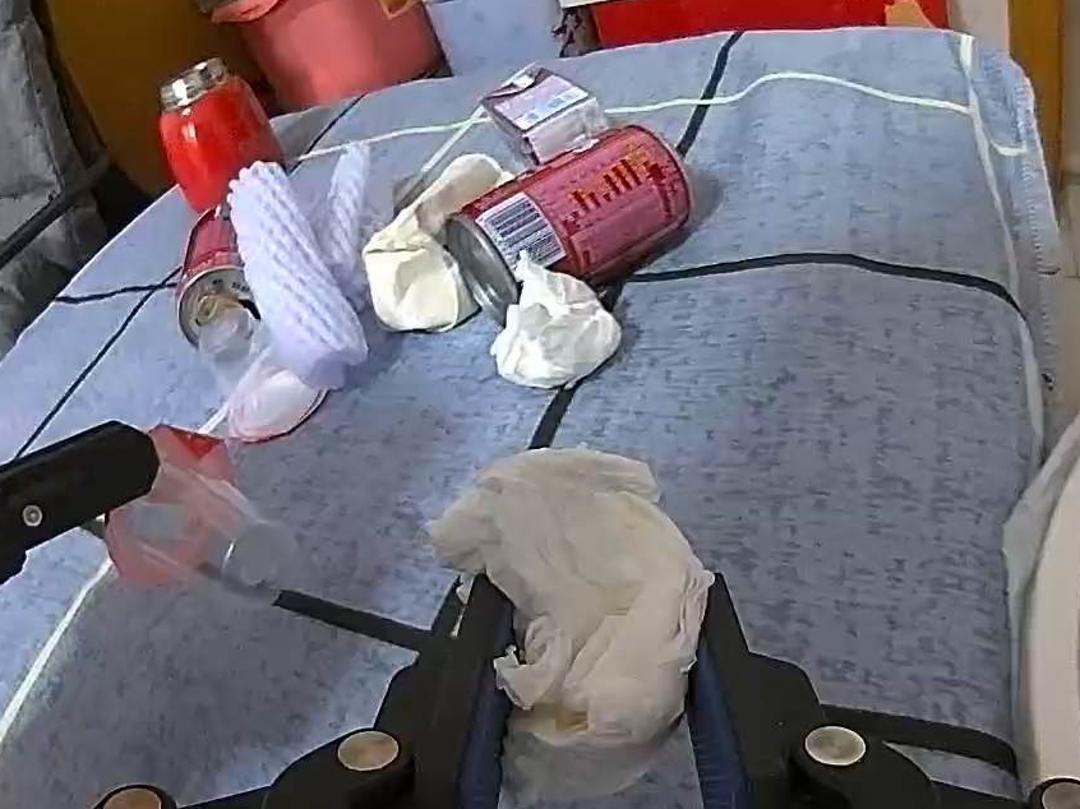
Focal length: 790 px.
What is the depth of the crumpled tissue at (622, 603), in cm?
11.1
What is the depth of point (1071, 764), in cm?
12.9
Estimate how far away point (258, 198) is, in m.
0.309
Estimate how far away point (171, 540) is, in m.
0.191
